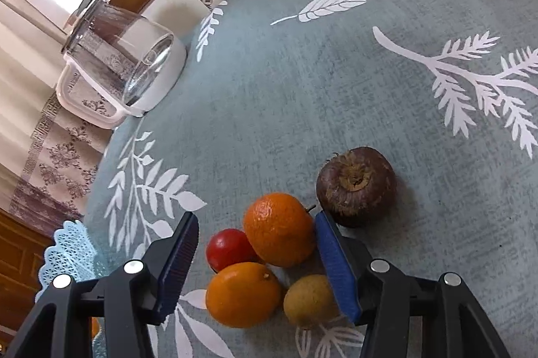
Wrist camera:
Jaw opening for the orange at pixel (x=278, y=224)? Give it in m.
approx. 0.032 m
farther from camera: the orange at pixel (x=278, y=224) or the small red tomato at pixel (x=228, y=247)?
the small red tomato
